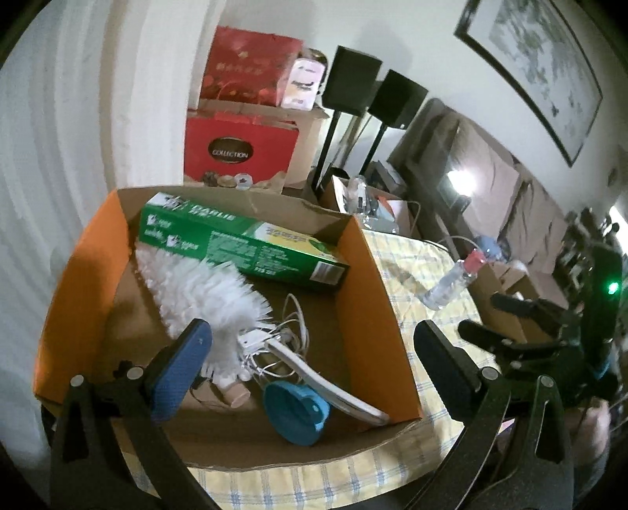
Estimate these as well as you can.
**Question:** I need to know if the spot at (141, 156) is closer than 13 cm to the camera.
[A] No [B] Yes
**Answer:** A

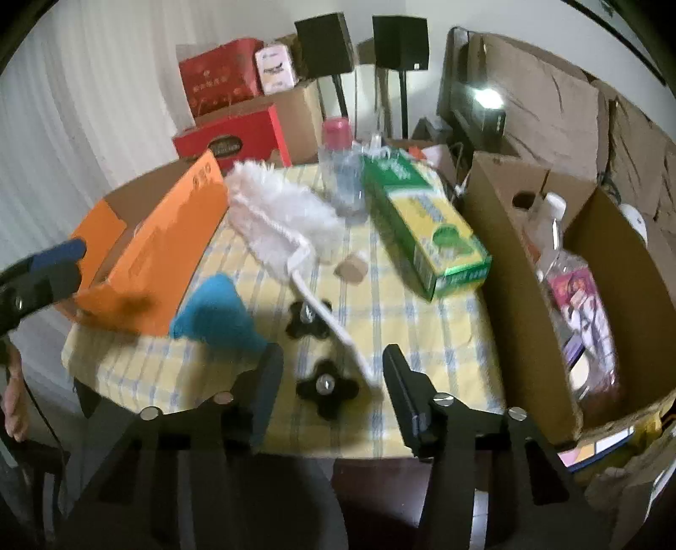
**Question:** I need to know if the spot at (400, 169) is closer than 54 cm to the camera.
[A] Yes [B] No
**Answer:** A

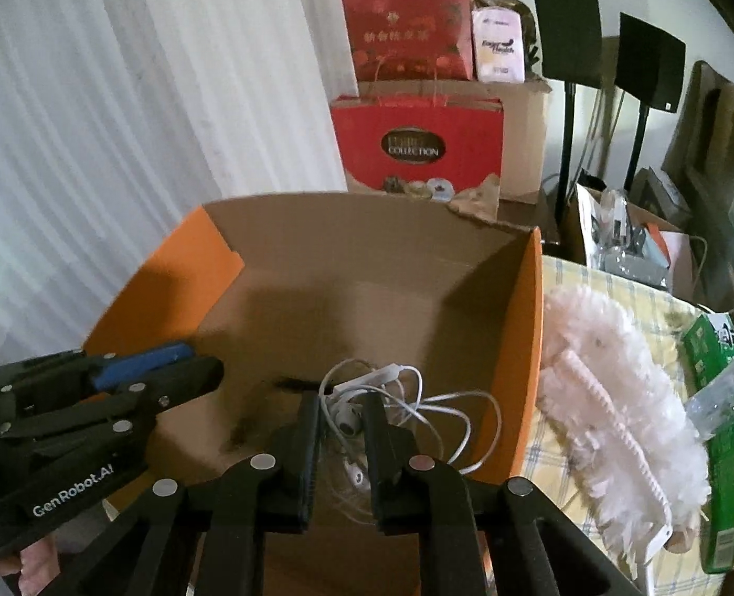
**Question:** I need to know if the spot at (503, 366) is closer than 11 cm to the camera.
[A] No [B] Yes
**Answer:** A

